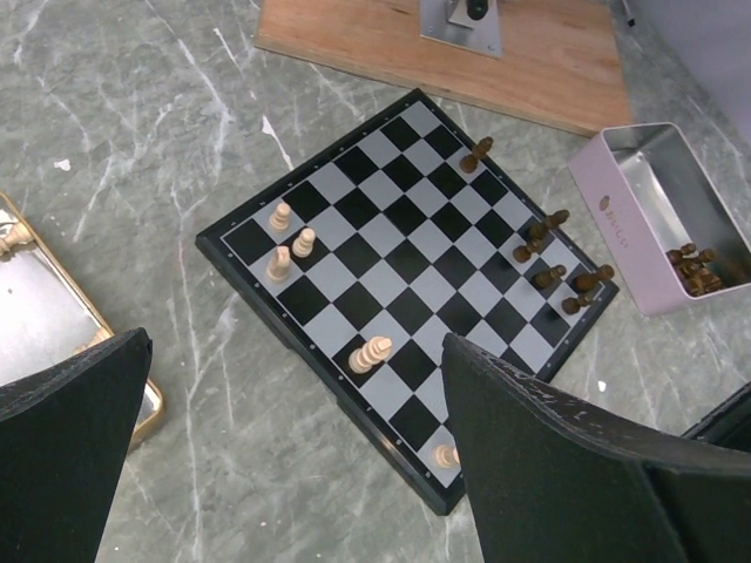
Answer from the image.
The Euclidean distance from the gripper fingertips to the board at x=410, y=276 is 29 cm.
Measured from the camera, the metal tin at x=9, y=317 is 35 cm away.
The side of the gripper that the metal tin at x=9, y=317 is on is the left.
